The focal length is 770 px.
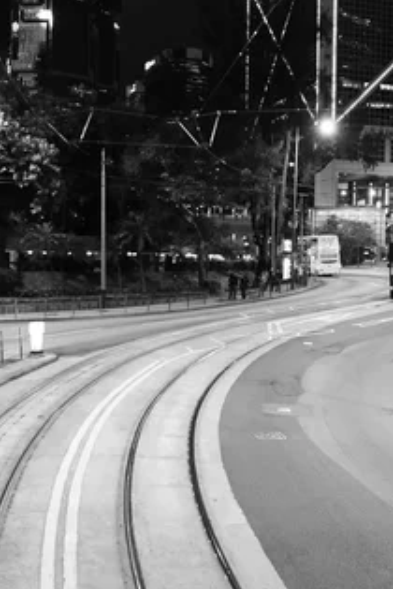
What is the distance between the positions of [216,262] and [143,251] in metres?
25.0

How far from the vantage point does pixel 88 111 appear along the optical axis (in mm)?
48541

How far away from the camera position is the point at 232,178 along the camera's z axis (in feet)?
172

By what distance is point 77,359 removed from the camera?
24.3m

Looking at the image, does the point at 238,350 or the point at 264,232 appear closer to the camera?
the point at 238,350

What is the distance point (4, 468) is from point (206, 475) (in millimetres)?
3109

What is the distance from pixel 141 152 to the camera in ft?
155

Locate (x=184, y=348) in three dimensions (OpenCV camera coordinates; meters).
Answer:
(-0.41, 1.84, 26.70)

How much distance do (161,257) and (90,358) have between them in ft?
147

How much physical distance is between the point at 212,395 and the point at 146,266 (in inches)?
1797

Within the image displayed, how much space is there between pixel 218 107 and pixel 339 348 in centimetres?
4126

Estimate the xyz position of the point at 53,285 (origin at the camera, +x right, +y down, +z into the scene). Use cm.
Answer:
(-878, -62, 4807)

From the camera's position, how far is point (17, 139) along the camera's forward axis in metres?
43.5

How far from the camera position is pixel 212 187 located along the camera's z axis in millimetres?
49700

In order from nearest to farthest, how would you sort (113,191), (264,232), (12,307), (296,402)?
(296,402)
(12,307)
(113,191)
(264,232)

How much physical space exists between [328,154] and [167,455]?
6693 cm

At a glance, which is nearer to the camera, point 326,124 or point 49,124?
point 49,124

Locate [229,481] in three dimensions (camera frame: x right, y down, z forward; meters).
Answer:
(0.50, 2.79, 11.76)

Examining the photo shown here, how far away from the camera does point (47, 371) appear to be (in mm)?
22030

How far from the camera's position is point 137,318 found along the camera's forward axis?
124 ft

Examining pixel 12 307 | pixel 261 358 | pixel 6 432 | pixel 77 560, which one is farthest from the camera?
pixel 12 307

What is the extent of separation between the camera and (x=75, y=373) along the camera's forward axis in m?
21.6

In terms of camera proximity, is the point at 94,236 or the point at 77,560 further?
the point at 94,236
